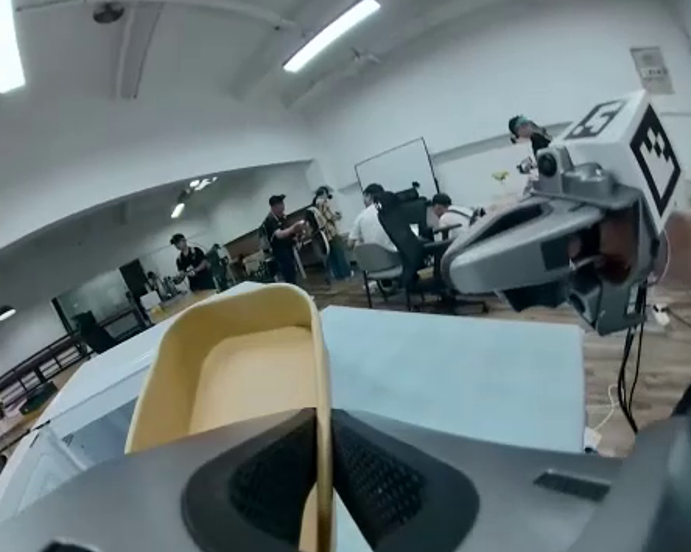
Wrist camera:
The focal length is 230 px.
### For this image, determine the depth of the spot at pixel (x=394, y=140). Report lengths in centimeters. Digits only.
318.9

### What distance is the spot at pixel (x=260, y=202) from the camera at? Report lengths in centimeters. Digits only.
517.4

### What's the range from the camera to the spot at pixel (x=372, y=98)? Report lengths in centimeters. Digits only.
304.3

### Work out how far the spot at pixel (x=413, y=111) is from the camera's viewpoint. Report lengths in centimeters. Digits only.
286.3

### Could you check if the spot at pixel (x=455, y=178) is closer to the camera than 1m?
No

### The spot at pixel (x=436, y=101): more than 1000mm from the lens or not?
Yes

